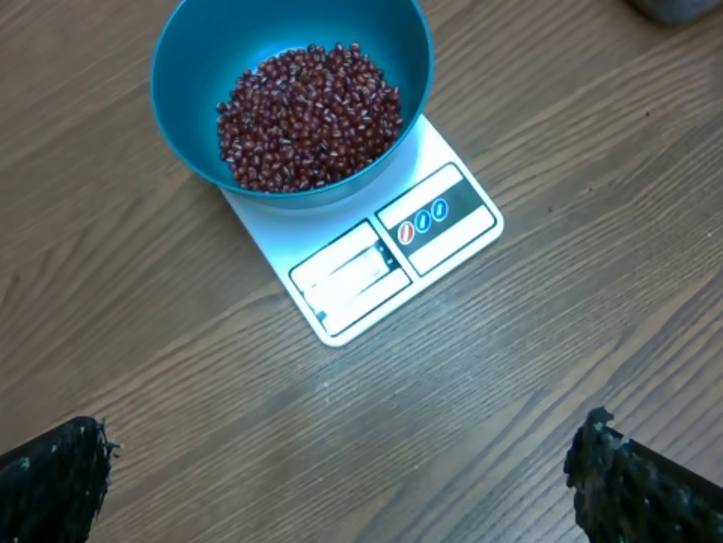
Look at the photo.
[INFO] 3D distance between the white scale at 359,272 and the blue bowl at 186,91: 16.5 cm
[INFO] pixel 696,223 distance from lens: 35.1 cm
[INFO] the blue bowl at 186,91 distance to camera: 31.5 cm
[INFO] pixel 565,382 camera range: 33.1 cm
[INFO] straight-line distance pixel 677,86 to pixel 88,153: 47.0 cm
